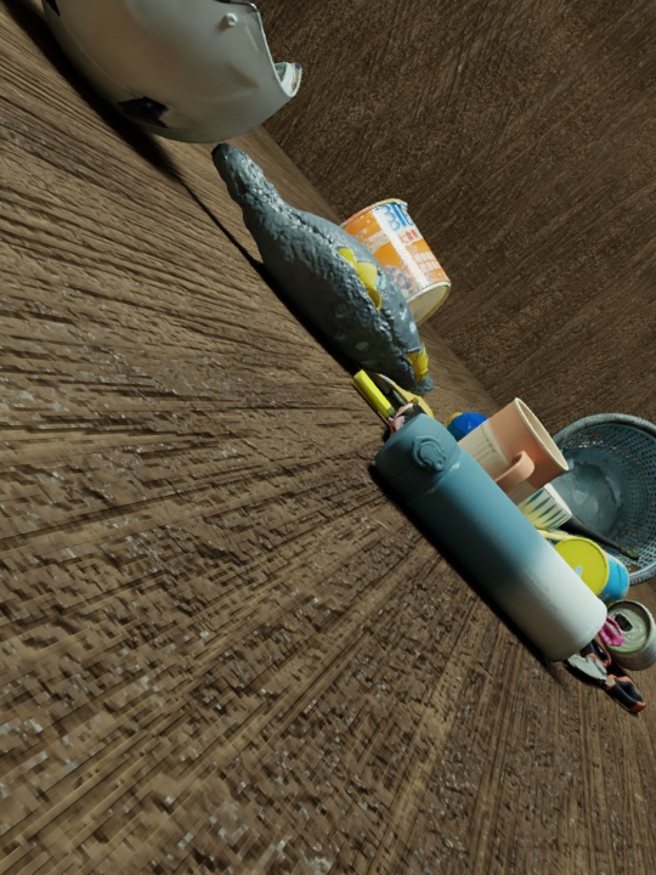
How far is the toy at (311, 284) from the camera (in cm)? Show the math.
Edge pixels: (211, 156), (432, 379)
Physical size across the line of sight ≈ 31.4 cm
Size in the image = √((432 - 211)² + (379 - 156)²) = 314 px
Focal length ≈ 1110 px
Distance = focal length · physical size / size in the image = 1110 · 31.4 / 314 = 111.0 cm
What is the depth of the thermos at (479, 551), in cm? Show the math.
Edge pixels: (394, 434), (586, 647)
Physical size across the line of sight ≈ 22.0 cm
Size in the image = √((586 - 394)² + (647 - 434)²) = 287 px
Distance = focal length · physical size / size in the image = 1110 · 22.0 / 287 = 85.1 cm
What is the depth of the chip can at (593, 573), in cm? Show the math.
Edge pixels: (569, 536), (623, 598)
Physical size across the line of sight ≈ 9.6 cm
Size in the image = √((623 - 569)² + (598 - 536)²) = 82 px
Distance = focal length · physical size / size in the image = 1110 · 9.6 / 82 = 130.0 cm
